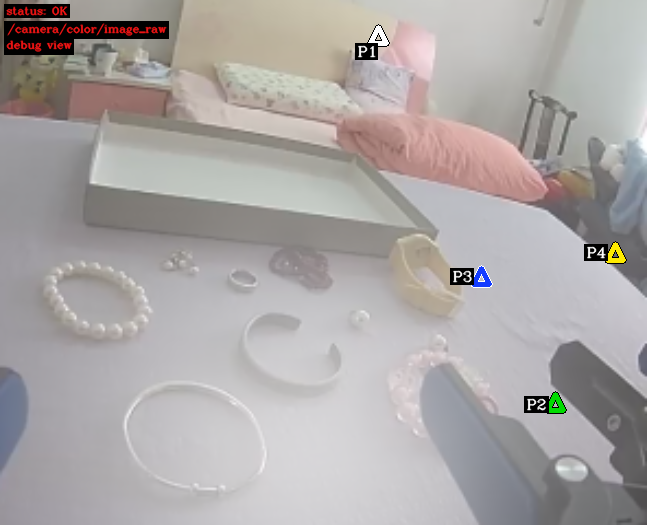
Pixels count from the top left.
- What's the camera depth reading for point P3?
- About 19.5 inches
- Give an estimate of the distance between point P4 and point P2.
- About 82.4 inches
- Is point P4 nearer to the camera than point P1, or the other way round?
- Point P4
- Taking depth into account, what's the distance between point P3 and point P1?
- About 91.3 inches
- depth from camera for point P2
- About 13.5 inches
